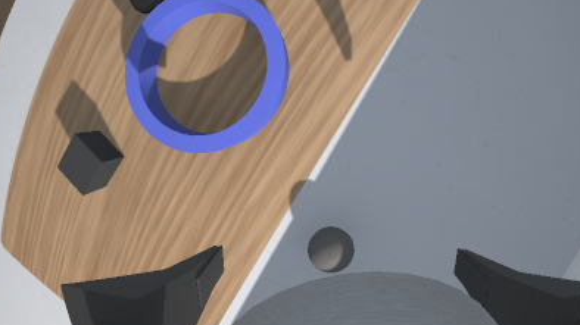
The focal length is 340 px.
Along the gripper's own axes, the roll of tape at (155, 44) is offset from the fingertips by 10.9 centimetres left, 10.8 centimetres up and 5.8 centimetres forward.
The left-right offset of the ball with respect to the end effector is 0.4 centimetres left.
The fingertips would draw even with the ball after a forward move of 4.6 centimetres.
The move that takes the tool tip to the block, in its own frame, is 14.8 centimetres left, 3.9 centimetres up and 4.2 centimetres forward.
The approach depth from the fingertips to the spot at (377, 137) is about 7.2 centimetres.
